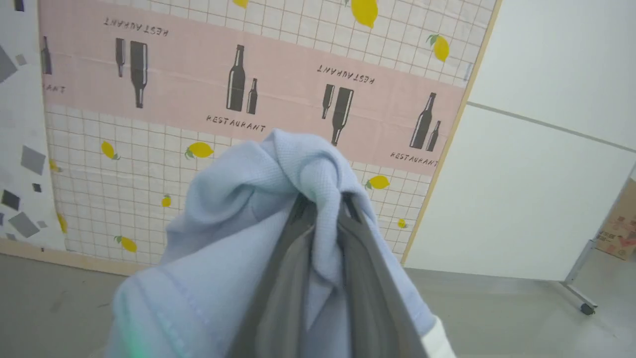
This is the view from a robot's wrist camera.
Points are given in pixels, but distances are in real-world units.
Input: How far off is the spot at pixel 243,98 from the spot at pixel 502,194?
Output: 1.188 m
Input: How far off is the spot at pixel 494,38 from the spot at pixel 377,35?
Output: 0.464 m
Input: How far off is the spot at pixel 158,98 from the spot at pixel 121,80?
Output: 0.108 m
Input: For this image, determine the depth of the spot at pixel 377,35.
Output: 0.689 m
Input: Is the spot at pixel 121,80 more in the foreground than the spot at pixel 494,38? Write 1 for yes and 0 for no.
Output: 1
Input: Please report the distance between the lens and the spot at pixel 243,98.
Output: 0.712 m
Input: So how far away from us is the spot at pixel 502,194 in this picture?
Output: 1.098 m
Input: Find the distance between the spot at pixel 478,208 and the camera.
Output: 1.117 m
